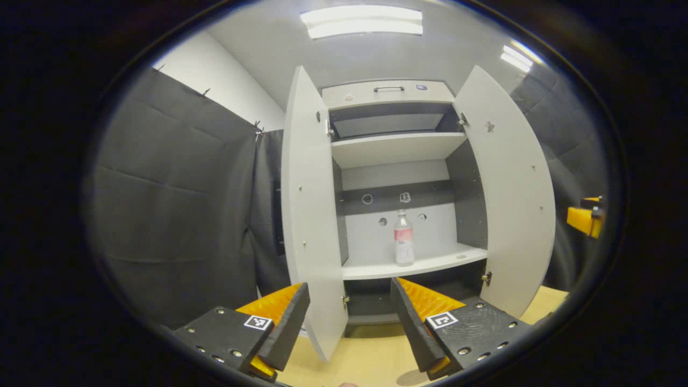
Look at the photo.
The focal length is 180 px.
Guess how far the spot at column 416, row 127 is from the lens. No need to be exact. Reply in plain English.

From where the picture was taken, the spot at column 416, row 127 is about 0.70 m away.

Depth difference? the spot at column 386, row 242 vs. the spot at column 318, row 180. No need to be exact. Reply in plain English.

Behind the spot at column 318, row 180, at a greater camera distance, sits the spot at column 386, row 242, by 0.36 m.

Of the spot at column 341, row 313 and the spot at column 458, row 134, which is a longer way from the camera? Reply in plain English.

Of the spot at column 341, row 313 and the spot at column 458, row 134, the one sitting further away is the spot at column 458, row 134.

